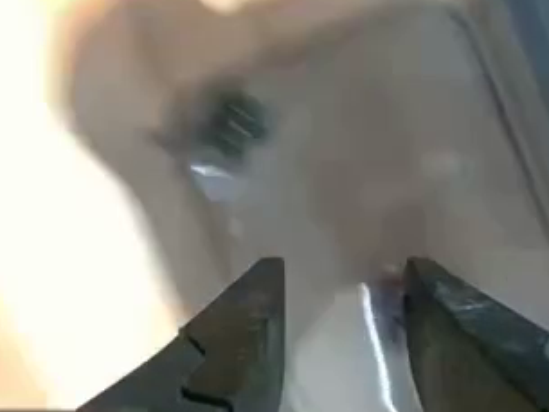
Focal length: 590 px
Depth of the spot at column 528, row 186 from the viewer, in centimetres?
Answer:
22.1 cm or so.
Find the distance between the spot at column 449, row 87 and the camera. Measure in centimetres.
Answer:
22.0 cm or so.
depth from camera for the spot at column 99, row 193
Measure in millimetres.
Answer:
The depth is 221 mm.
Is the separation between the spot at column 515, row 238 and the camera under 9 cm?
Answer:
no
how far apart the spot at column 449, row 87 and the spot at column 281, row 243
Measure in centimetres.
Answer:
I get 8.7 cm.
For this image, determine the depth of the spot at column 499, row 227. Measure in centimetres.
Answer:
The camera is 22.2 cm from the spot at column 499, row 227.
